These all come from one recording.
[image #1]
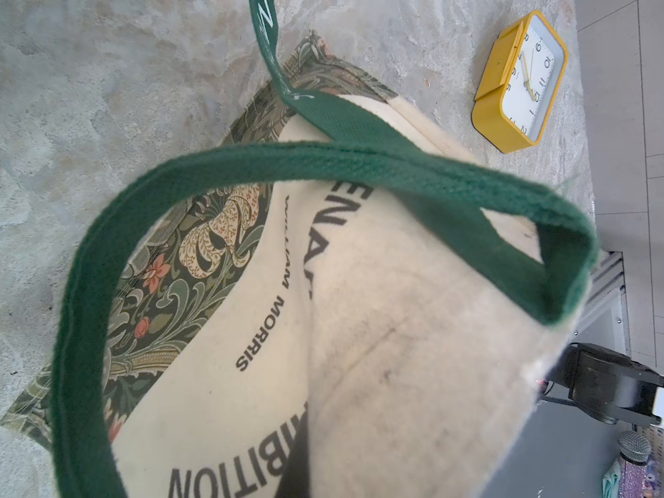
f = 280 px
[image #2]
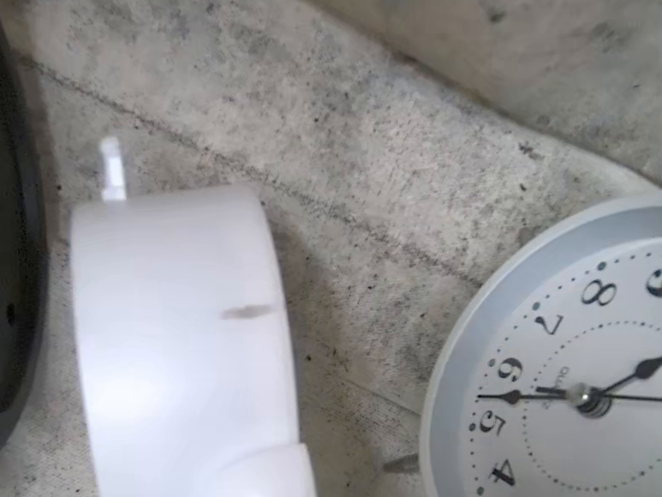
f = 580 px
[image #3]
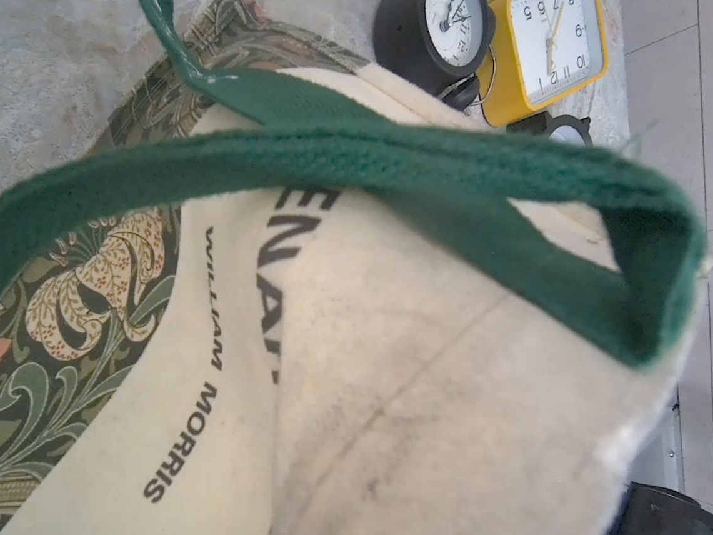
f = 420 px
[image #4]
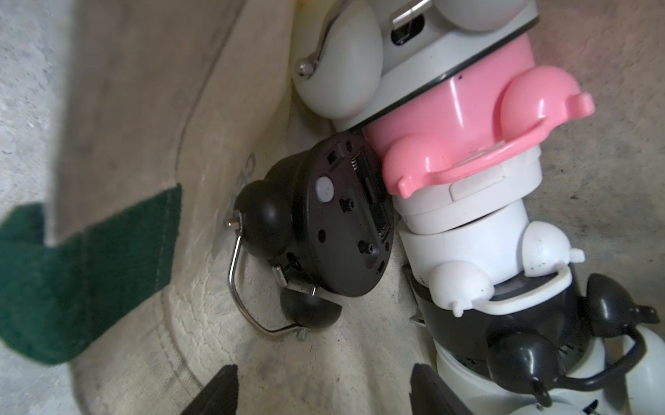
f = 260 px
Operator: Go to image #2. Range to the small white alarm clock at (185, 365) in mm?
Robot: about 105 mm
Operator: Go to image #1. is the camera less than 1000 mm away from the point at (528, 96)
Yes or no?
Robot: yes
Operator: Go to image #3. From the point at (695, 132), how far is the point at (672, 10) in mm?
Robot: about 153 mm
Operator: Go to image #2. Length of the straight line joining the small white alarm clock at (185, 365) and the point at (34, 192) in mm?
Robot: about 101 mm
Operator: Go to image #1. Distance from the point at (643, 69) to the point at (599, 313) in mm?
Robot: about 443 mm
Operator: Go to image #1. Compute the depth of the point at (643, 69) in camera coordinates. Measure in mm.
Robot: about 517 mm
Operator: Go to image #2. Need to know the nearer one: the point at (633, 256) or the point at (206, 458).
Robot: the point at (206, 458)
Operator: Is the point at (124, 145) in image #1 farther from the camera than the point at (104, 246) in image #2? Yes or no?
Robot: yes
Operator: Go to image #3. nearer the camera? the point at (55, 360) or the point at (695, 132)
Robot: the point at (55, 360)
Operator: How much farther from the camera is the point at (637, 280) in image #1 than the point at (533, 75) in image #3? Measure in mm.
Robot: 145 mm
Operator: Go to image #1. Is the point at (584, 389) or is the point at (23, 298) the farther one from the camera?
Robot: the point at (584, 389)
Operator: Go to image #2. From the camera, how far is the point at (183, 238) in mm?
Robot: about 117 mm
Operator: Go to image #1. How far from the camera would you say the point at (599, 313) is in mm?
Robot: about 620 mm
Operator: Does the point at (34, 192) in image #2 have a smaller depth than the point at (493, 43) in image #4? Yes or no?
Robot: no
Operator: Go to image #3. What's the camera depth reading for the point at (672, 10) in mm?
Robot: about 653 mm
